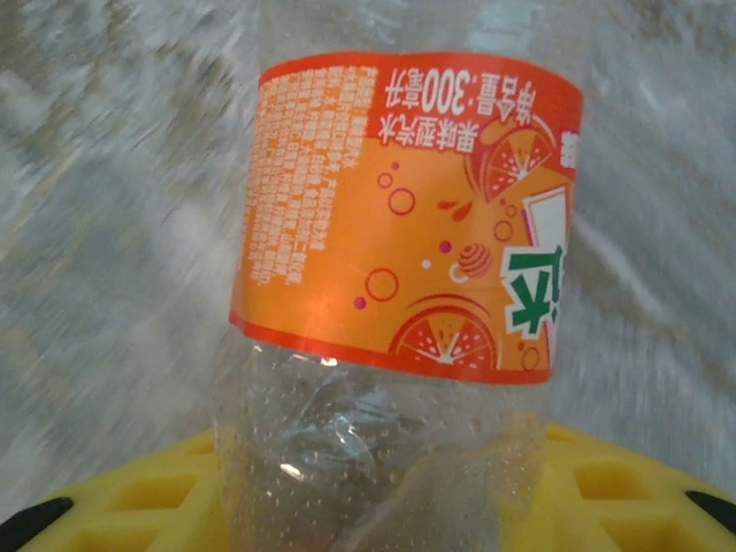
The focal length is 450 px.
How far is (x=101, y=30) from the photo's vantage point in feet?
0.380

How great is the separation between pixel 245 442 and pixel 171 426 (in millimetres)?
54

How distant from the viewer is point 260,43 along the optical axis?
4.86 inches

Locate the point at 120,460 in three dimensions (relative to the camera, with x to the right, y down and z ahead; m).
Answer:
(-0.057, 0.042, 0.102)

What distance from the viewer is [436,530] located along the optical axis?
5.7 centimetres

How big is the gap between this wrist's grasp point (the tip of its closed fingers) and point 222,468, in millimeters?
34

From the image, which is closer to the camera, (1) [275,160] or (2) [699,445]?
(1) [275,160]

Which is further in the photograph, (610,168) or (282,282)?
(610,168)

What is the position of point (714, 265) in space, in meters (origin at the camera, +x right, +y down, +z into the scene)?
(0.110, -0.004, 0.142)

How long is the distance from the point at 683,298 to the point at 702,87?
74 millimetres

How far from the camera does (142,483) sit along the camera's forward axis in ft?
0.215

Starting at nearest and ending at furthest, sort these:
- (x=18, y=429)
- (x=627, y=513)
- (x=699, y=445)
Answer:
(x=627, y=513), (x=18, y=429), (x=699, y=445)

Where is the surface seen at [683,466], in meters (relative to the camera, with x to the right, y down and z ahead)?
(0.091, 0.055, 0.129)

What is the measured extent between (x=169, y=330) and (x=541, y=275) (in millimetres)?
87

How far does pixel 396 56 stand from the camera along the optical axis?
2.30 inches

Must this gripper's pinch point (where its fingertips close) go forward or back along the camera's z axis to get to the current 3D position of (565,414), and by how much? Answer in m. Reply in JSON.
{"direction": "forward", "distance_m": 0.031}

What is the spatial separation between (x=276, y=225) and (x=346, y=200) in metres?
0.011

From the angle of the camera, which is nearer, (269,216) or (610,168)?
(269,216)

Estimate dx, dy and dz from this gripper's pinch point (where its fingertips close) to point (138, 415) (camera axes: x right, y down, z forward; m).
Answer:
(-0.055, -0.003, 0.011)

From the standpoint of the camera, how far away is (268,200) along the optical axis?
2.51 inches

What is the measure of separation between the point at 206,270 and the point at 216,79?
0.052 metres

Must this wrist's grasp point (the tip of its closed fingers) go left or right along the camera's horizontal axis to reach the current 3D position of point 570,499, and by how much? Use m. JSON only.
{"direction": "right", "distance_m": 0.026}

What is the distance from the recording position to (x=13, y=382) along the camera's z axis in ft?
0.330

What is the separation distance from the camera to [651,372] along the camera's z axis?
0.432 feet

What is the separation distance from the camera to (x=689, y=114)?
0.149 m

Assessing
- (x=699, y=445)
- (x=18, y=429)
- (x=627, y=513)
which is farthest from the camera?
(x=699, y=445)

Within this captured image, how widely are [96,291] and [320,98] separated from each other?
0.079 m
